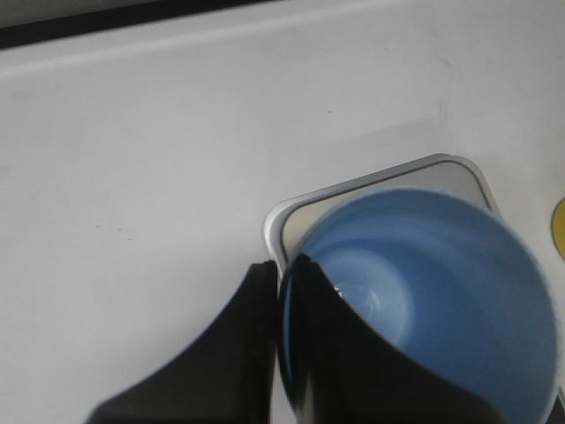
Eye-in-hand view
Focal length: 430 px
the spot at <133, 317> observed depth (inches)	10.4
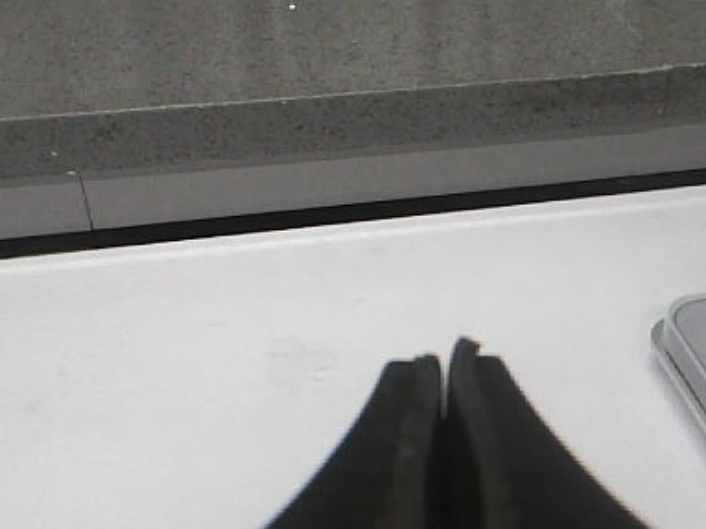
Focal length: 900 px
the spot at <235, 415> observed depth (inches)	18.6
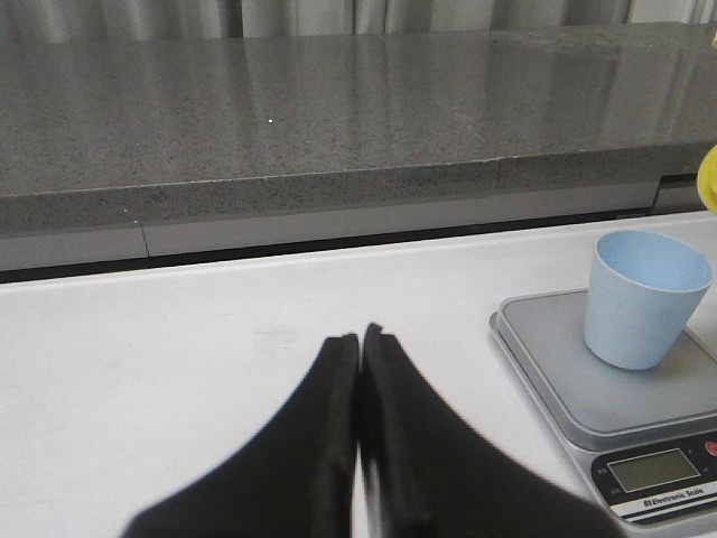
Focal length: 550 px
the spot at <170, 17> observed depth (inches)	39.6
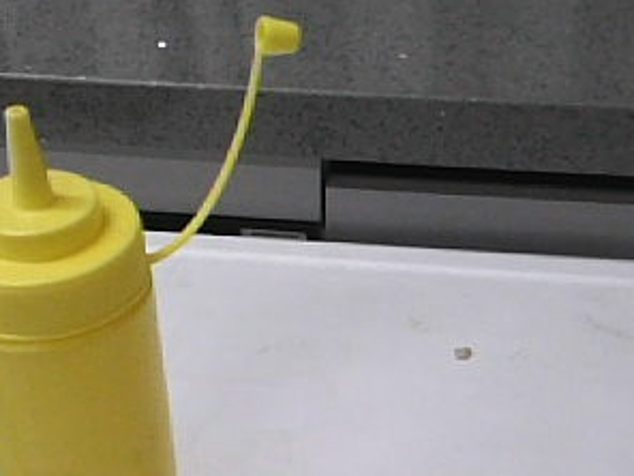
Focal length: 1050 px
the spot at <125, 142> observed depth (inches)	23.1
